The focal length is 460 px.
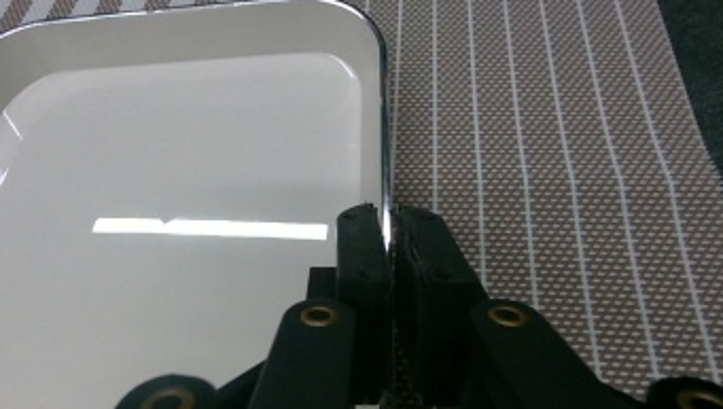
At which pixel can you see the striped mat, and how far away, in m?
(552, 149), 0.143 m

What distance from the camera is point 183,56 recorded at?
170mm

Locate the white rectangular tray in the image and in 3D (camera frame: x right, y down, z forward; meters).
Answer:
(140,221), at (-0.065, 0.005, 0.133)

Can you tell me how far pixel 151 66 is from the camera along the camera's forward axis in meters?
0.17

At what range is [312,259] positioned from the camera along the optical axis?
11.6 centimetres

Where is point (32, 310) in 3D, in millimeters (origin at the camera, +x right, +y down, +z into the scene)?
(-88, 28, 119)

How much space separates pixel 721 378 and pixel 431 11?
0.14 meters

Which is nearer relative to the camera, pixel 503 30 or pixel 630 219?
pixel 630 219

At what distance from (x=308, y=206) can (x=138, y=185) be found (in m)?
0.06

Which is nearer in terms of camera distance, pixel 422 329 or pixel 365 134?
pixel 422 329

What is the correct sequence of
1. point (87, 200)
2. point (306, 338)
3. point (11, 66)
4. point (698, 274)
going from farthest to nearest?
point (11, 66) > point (87, 200) > point (698, 274) > point (306, 338)

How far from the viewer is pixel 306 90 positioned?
0.16 metres

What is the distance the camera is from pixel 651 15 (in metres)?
0.17

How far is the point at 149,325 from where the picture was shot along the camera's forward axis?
0.11 metres

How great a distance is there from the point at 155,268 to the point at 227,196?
0.093 ft

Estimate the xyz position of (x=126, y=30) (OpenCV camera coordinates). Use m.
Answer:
(-0.084, -0.062, 0.162)

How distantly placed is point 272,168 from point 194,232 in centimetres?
2.9

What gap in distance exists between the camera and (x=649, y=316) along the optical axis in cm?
11.7

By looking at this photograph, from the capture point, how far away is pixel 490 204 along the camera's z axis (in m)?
0.14
